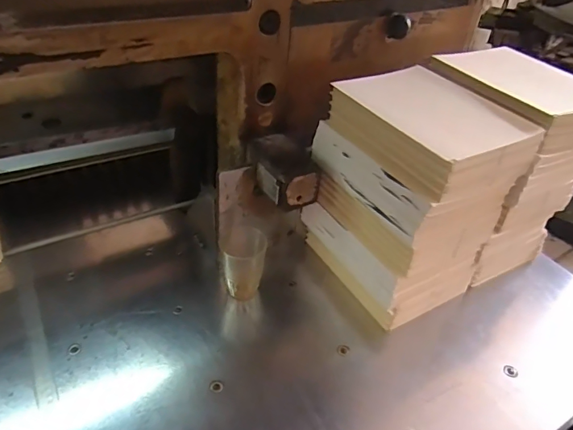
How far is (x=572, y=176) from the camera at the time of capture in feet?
2.099

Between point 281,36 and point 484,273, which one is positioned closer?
point 281,36

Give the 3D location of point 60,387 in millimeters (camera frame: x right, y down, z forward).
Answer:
(-267, 204, 528)

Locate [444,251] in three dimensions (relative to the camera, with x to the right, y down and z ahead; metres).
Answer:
(0.201, 0.046, 0.567)

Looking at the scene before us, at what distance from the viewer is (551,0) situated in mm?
1688

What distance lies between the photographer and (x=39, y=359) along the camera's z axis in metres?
0.550

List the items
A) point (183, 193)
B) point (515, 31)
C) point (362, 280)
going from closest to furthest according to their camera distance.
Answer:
point (362, 280) → point (183, 193) → point (515, 31)

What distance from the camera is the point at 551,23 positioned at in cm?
167.7

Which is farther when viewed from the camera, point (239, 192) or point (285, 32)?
point (239, 192)

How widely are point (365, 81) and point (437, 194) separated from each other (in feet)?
0.603

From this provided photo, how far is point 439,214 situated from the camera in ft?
1.668

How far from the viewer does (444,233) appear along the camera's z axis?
54.4 cm

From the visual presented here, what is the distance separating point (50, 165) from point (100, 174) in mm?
181

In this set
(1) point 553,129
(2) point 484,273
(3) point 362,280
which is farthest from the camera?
(2) point 484,273

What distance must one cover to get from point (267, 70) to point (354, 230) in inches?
9.50

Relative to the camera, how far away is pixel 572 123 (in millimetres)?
544

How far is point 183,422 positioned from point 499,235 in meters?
0.484

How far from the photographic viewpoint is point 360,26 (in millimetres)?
609

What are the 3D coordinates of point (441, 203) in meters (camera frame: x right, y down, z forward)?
(0.173, -0.013, 0.497)

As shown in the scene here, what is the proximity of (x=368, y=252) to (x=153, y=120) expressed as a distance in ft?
1.201

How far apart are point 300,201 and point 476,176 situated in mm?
222

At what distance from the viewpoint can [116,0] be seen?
0.411 metres

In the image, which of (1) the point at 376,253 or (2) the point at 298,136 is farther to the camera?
(2) the point at 298,136
